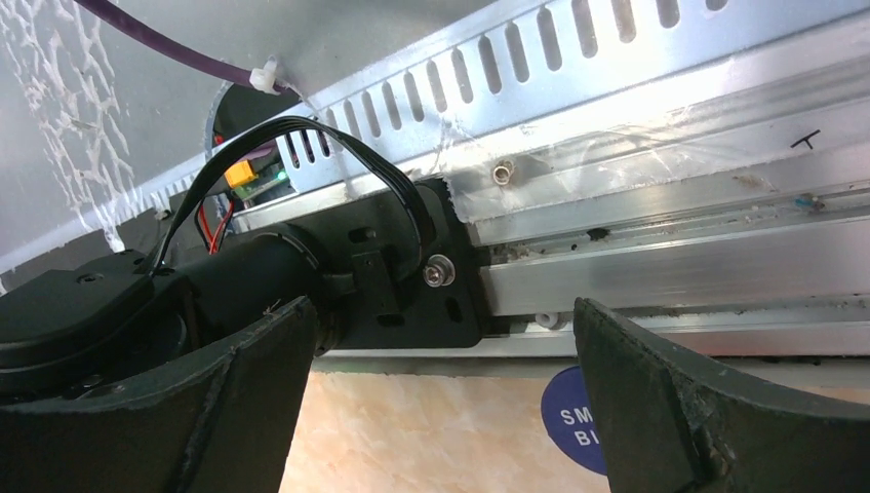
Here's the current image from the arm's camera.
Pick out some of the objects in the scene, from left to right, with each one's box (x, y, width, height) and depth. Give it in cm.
1. purple cable: [75, 0, 211, 92]; 18.6 cm
2. small metal screw: [492, 160, 22, 26]; 15.5 cm
3. small metal screw: [535, 312, 25, 18]; 17.2 cm

